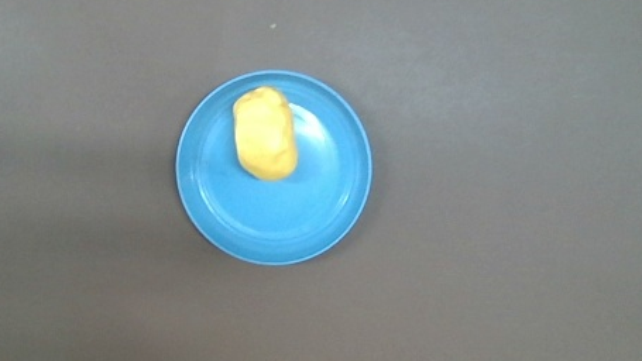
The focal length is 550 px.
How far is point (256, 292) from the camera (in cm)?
58.8
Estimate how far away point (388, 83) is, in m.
0.555
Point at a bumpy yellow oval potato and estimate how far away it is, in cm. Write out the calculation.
Pixel: (265, 133)
Endpoints: (258, 88), (271, 179)
Span in pixels = sqrt((271 - 258)^2 + (179 - 88)^2) = 92 px
Actual span ≈ 8.7 cm
Distance = focal length * actual span / span in pixels = 550 * 8.7 / 92 = 52.0 cm
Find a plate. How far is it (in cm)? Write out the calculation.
Pixel: (287, 220)
Endpoints: (177, 167), (371, 167)
Span in pixels = 371 - 177 = 194 px
Actual span ≈ 19.7 cm
Distance = focal length * actual span / span in pixels = 550 * 19.7 / 194 = 55.9 cm
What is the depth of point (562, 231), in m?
0.564
